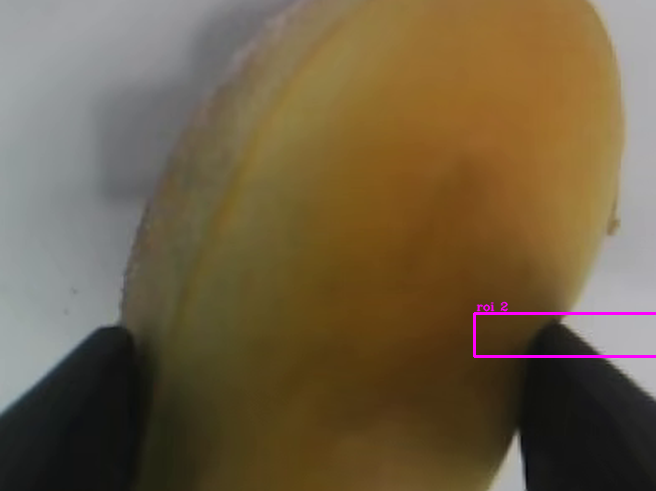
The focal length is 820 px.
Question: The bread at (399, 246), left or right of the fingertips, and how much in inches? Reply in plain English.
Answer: About 0.3 inches to the right.

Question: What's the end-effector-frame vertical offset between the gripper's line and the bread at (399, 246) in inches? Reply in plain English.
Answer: Shift 1.1 inches up to line up.

